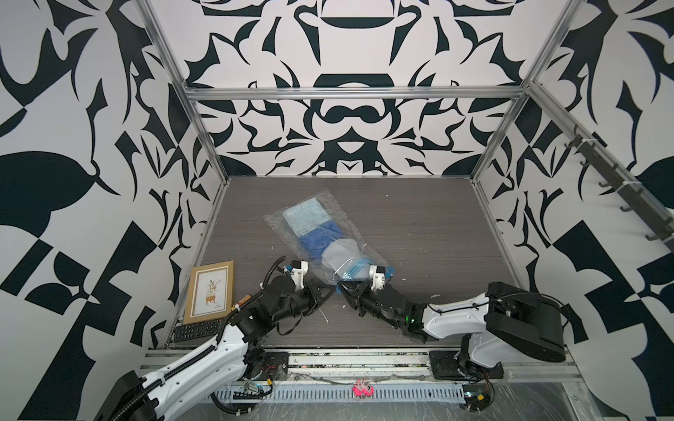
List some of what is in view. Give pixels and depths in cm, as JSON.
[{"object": "green circuit board", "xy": [477, 397], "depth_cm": 71.6}, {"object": "pink toy on rail", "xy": [360, 388], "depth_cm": 71.2}]
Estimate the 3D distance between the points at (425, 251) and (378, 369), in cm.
43.5
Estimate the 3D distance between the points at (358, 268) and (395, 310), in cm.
18.8
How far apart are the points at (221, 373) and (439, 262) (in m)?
0.75
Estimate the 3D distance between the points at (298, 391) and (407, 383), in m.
0.30
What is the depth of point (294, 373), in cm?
74.7
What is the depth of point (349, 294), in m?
0.74
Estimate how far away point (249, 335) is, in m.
0.57
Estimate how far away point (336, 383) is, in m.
0.73
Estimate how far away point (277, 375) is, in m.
0.73
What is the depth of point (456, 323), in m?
0.53
